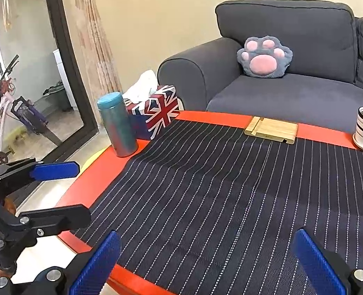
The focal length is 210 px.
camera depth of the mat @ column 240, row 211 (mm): 338
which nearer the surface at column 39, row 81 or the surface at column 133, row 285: surface at column 133, row 285
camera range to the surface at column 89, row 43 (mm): 1251
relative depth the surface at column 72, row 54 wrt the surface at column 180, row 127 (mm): 784
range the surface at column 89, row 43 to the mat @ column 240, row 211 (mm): 1438
